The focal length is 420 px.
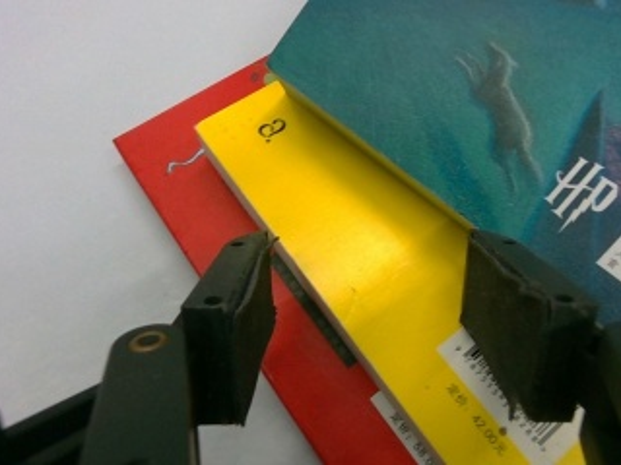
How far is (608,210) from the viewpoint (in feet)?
0.267

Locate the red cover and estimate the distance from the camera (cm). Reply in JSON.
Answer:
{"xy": [189, 185], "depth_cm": 14.6}

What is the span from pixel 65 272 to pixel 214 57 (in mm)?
105

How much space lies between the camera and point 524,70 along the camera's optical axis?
9.0 centimetres

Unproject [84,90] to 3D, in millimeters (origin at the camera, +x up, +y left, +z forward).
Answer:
(60, 94, 182)

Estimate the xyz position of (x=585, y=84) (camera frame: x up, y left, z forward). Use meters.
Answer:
(0.032, -0.059, 0.086)

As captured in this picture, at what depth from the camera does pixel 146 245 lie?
0.150m

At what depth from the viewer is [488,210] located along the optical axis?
0.090m

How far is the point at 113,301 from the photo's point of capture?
143 millimetres

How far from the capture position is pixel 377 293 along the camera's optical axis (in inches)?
4.30

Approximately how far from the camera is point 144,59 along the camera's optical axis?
0.613 ft

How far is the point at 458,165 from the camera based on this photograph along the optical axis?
0.092m

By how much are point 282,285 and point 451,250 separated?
51 mm

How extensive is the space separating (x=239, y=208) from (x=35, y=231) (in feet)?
0.251

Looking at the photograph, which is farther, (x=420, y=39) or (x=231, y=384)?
(x=420, y=39)

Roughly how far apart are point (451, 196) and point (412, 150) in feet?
0.047

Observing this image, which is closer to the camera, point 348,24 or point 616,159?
point 616,159

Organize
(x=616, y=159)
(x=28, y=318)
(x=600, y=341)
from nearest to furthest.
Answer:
(x=600, y=341) → (x=616, y=159) → (x=28, y=318)
